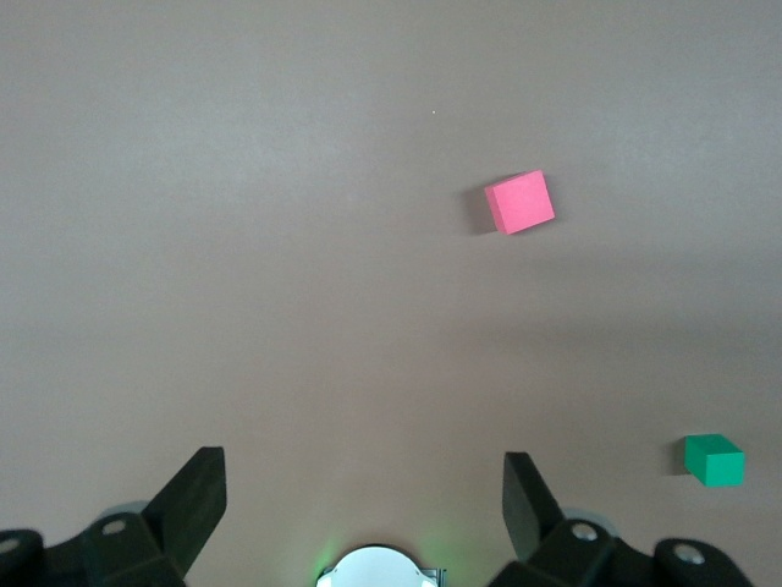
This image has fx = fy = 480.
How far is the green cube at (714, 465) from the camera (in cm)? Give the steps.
Actual span: about 7.0 cm
Opposite edges: (714, 434), (714, 486)
Span in pixels = 486 - 434 = 52 px
Depth = focal length * actual span / span in pixels = 480 * 7.0 / 52 = 64.6 cm
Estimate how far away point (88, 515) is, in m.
0.732
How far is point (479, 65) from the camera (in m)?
0.578
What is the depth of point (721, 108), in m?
0.581
